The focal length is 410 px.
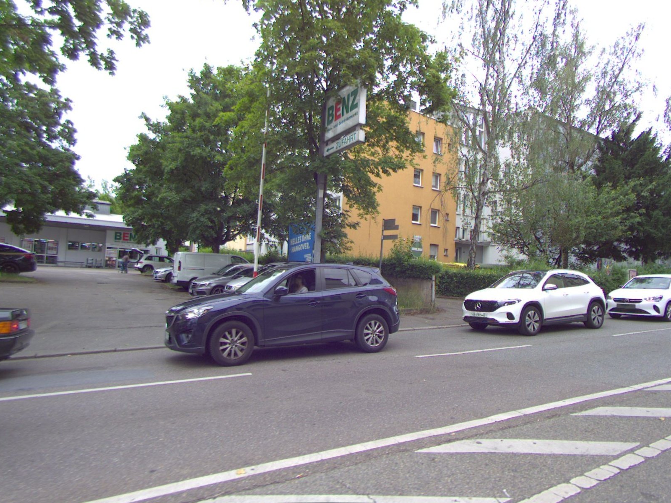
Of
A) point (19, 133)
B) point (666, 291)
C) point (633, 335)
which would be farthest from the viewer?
point (19, 133)

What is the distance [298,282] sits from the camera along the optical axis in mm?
7803

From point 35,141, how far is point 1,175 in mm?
4258

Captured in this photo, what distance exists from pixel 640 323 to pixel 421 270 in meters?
6.44

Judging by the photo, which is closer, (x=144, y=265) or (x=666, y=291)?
(x=666, y=291)

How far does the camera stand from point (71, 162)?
20.4 m

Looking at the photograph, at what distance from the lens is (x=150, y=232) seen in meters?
31.3

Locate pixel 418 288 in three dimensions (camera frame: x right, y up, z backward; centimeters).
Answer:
(295, -127, -1471)

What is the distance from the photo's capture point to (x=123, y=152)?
23.8m

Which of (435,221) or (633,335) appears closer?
(633,335)

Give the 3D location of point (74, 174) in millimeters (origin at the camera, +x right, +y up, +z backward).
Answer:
(-12726, 3618, -19930)

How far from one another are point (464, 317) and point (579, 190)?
13.5 meters

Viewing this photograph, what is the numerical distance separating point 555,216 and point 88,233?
46.2m

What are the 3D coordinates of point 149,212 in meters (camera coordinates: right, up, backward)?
(-10.69, 2.18, -23.64)

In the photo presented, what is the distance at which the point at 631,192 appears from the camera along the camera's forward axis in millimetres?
23413

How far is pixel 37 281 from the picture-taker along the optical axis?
18.6 metres

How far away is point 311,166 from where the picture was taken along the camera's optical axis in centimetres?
1238

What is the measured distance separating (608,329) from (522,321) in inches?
102

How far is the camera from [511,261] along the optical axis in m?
20.4

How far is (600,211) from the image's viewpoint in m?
21.0

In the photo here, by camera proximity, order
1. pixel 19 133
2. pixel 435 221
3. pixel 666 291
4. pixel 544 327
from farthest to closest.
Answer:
pixel 435 221, pixel 19 133, pixel 666 291, pixel 544 327

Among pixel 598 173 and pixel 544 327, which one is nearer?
pixel 544 327

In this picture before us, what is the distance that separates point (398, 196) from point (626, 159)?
46.1 feet
